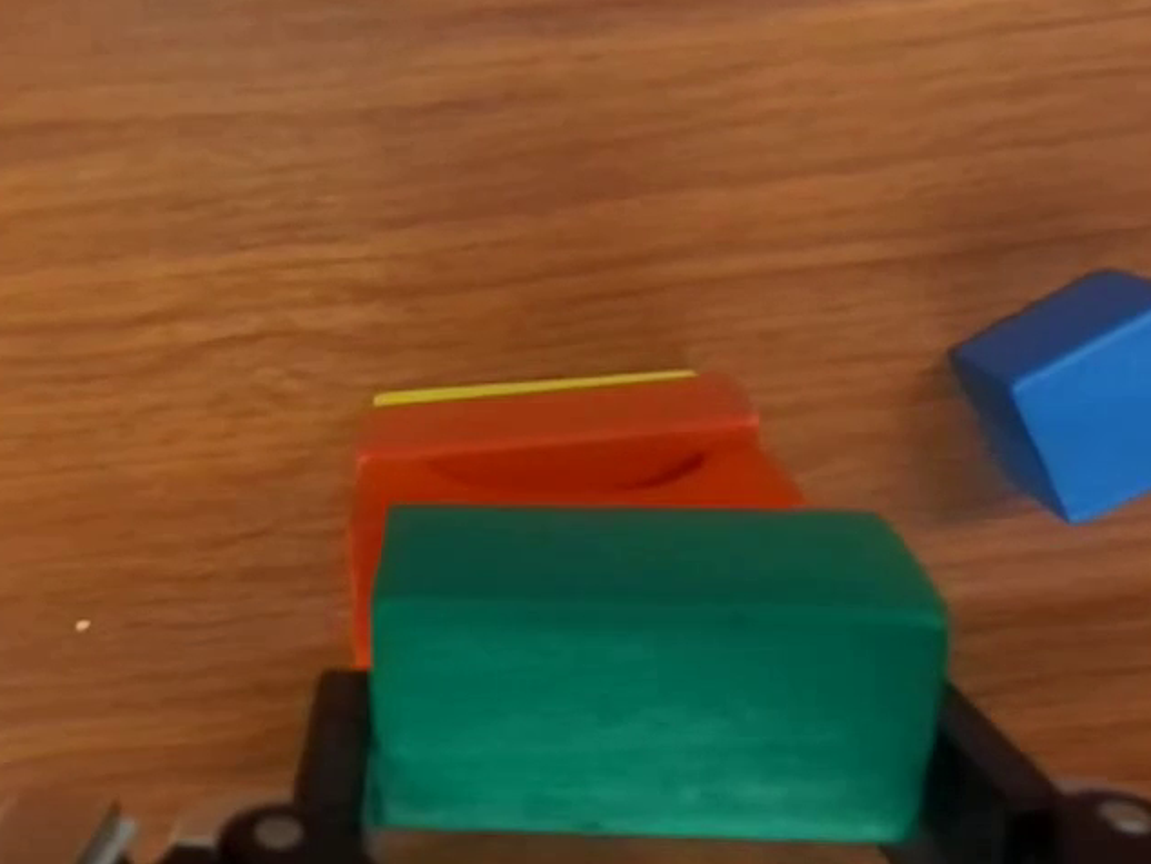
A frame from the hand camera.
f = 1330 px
Sweeping upward from the bottom border of the picture, would the blue block seen at x=1091, y=380 be reached after the green block seen at x=656, y=670?
A. yes
B. no
A. yes
Would the blue block seen at x=1091, y=380 have to move leftward in the picture to reach its centre?
A. yes
B. no
A. yes
With x increasing to the right across the image, is the x-coordinate of the blue block seen at x=1091, y=380 less than that of the green block seen at x=656, y=670?
A. no
B. yes
A. no
Which of the green block seen at x=656, y=670 or the blue block seen at x=1091, y=380 sits with a smaller gap to the image's upper border?
A. the blue block
B. the green block
A. the blue block
